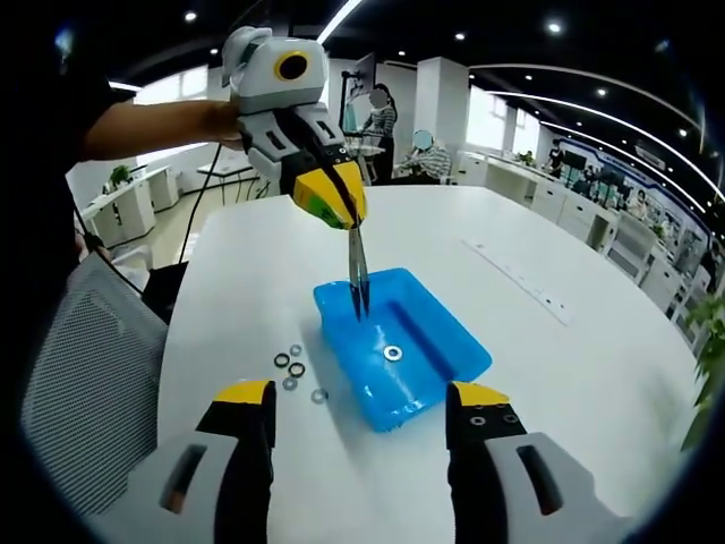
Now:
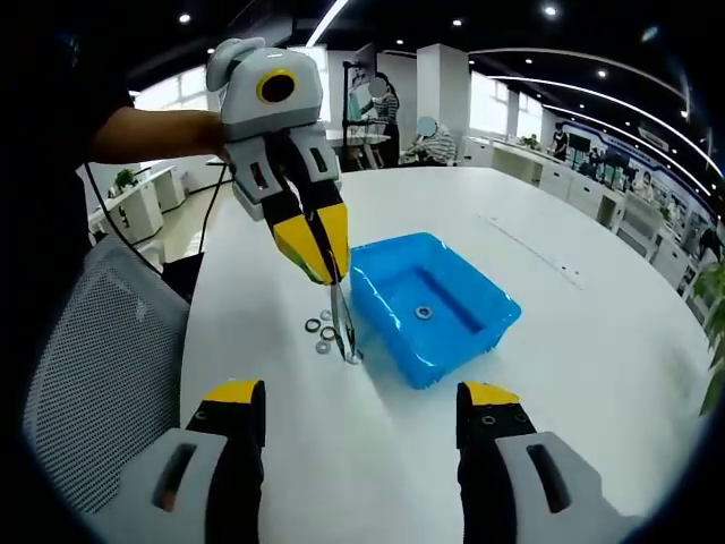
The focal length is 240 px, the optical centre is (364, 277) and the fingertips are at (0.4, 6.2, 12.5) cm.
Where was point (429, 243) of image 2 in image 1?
[405, 280]
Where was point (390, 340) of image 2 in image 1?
[355, 382]
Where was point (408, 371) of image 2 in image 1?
[369, 416]
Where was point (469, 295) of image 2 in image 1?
[442, 338]
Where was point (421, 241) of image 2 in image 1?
[397, 278]
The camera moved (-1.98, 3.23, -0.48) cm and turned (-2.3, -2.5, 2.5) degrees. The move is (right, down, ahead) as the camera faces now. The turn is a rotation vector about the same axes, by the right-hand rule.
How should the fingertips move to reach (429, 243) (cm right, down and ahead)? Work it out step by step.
Match in image 1: (405, 280)
Lens distortion: small
Corrected for the turn = (405, 280) rotated by (2.3, 2.5, -2.5) degrees = (416, 268)
Shift in y = 268 − 243 = 25 px
Pixels from centre = 268 − 277 = -9 px
Depth = (focal length × move down − pixels from centre × move ahead) / shift = (240 × 3.23 − (-9) × (-0.48)) / 25 = (775.2 − 4.32) / 25 = 770.88 / 25 = 30.8 cm
Right of the camera ≈ 8.7 cm
Down from the camera ≈ -4.5 cm
Offset = (right, down, depth) − fingertips = (8.7, -4.5, 30.8) − (0.4, 6.2, 12.5) = (8.3, -10.7, 18.3) cm
Would the fingertips close on that exact spot? no
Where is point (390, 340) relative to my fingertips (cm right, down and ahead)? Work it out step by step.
Match in image 1: (355, 382)
Lens distortion: too large to triangulate
Depth ≈ 21.1 cm
Right of the camera ≈ 2.3 cm
Down from the camera ≈ 5.7 cm
Offset = (right, down, depth) − fingertips = (2.3, 5.7, 21.1) − (0.4, 6.2, 12.5) = (1.9, -0.5, 8.6) cm
Would the fingertips close on that exact spot? no
